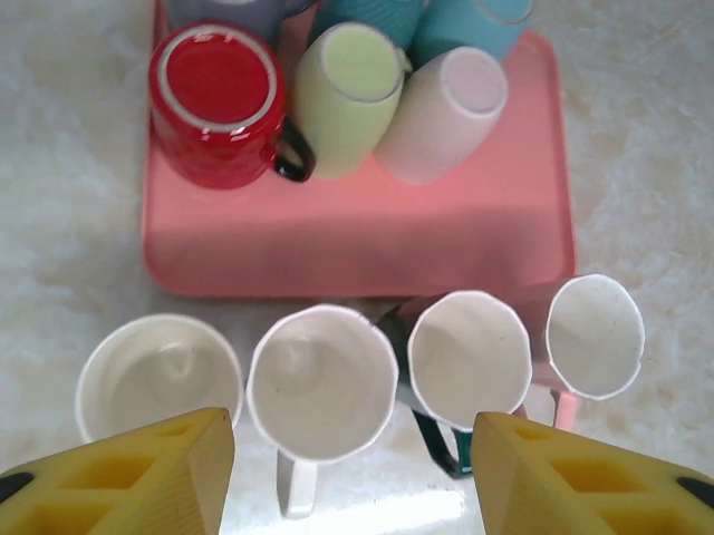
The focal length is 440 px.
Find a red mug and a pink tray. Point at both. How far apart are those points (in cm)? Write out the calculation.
Red mug: pixel (218, 106), depth ≈ 26.4 cm
Pink tray: pixel (357, 240), depth ≈ 36.9 cm
Offset in the image plane ≈ 11.3 cm
Depth offset = 36.9 − 26.4 = 10.5 cm
Total distance = √(offset in the image plane² + depth offset²) = √(11.3² + 10.5²) = 15.4 cm
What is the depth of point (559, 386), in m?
0.286
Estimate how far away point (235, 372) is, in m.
0.233
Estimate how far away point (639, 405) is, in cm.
43.0
